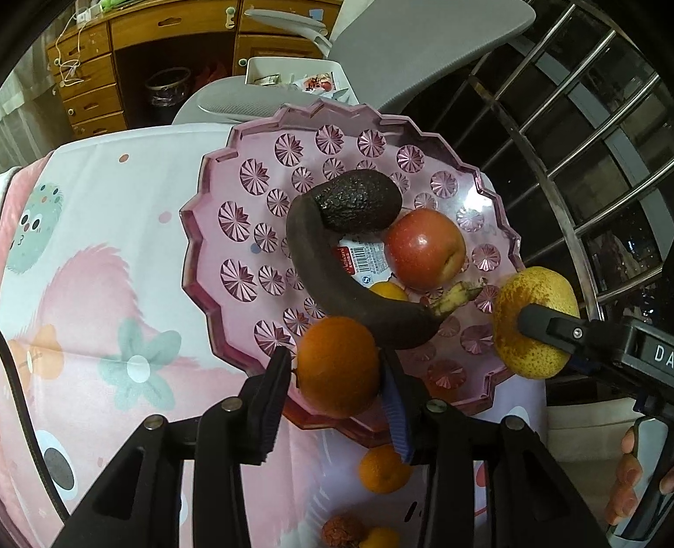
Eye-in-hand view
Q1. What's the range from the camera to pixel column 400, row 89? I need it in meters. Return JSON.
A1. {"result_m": 0.346}

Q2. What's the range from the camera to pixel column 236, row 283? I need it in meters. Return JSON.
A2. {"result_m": 0.152}

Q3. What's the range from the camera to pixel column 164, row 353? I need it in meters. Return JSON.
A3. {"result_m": 0.162}

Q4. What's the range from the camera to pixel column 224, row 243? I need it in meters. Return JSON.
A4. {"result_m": 0.156}

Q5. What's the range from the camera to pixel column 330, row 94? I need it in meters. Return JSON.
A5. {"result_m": 0.524}

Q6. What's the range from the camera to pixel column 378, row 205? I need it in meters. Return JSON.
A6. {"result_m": 0.199}

